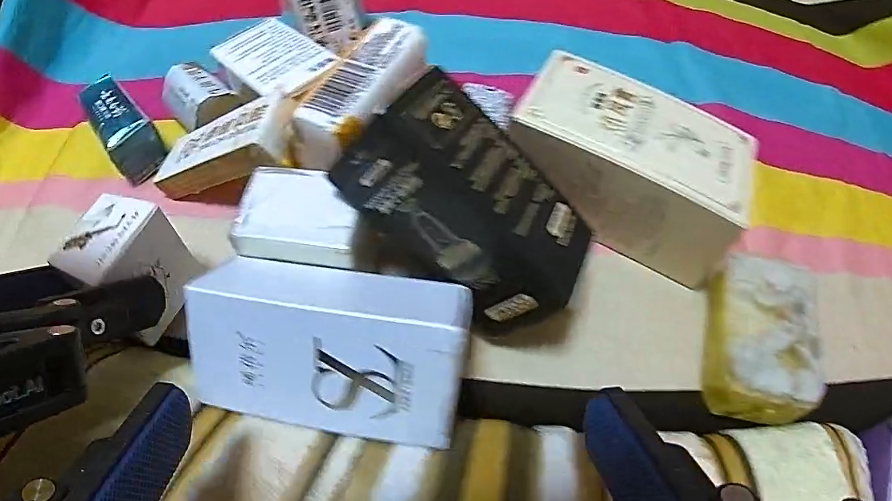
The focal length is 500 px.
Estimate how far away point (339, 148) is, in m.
0.17
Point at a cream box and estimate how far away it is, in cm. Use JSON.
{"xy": [636, 166], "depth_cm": 15.1}
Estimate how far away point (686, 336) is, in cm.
16.6
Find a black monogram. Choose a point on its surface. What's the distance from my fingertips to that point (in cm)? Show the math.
Where the fingertips would meet: pixel (388, 384), depth ≈ 12.9 cm
Black monogram: pixel (330, 347), depth ≈ 13.2 cm
Forward = object depth - fingertip depth = 13.2 - 12.9 = 0.3 cm
Right of the fingertips ≈ -1.5 cm
Down from the fingertips ≈ -1.0 cm
Straight-line distance = √(forward² + right² + down²) = √(0.3² + (-1.5)² + (-1.0)²) = 1.8 cm
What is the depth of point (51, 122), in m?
0.26
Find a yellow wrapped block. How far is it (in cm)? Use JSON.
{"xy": [764, 335], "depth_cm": 13.6}
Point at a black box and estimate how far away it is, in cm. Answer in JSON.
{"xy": [463, 194], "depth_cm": 13.4}
